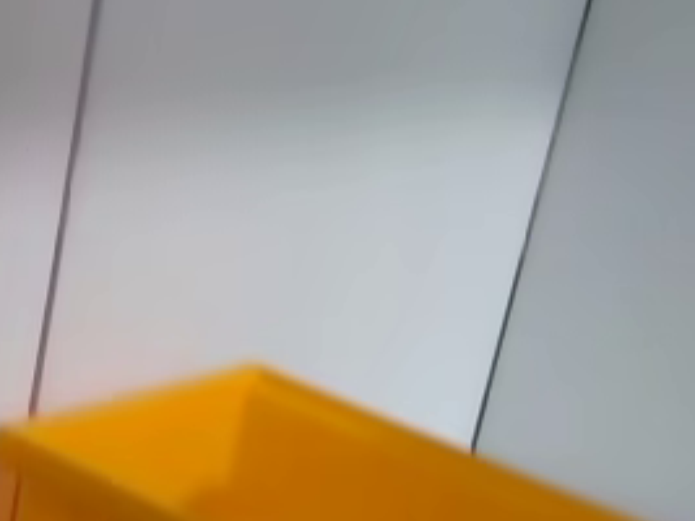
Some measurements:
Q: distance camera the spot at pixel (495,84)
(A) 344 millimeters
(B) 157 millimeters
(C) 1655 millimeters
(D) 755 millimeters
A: (D) 755 millimeters
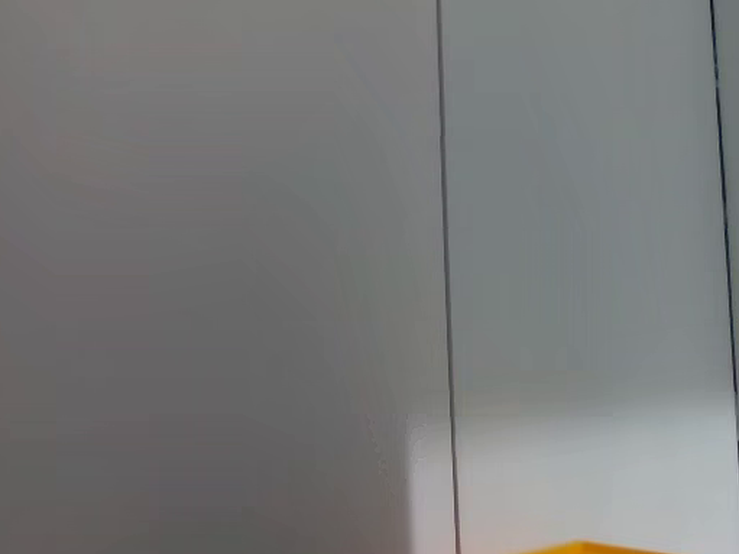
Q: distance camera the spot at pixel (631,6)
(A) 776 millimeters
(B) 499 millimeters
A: (A) 776 millimeters
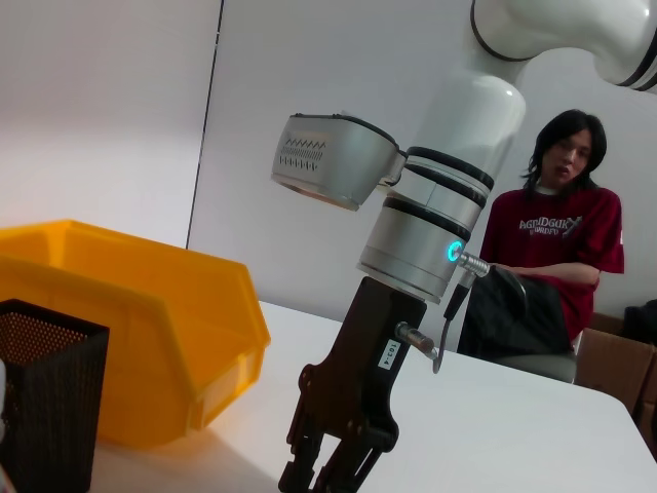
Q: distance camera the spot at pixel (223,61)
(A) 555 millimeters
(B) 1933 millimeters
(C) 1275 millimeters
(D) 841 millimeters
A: (D) 841 millimeters
